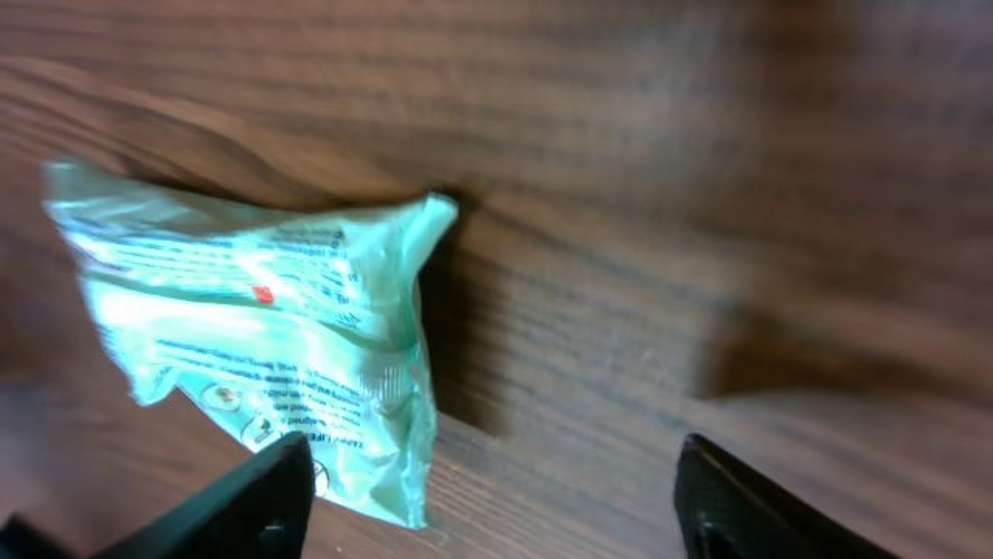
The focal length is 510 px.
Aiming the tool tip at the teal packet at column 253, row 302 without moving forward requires six centimetres left and two centimetres up.
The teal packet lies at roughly twelve centimetres from the camera.
